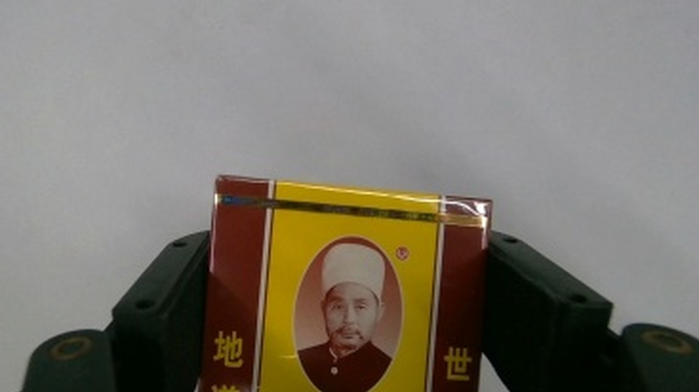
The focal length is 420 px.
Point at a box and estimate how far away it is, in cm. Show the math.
Location: (343, 307)
Endpoints: (207, 315), (478, 334)
Apparent span = √((478 - 207)² + (334 - 315)²) = 272 px
Physical span ≈ 5.4 cm
Depth = focal length × physical span / apparent span = 420 × 5.4 / 272 = 8.3 cm
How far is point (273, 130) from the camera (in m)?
0.13
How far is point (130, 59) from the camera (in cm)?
13.4
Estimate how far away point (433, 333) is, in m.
0.08
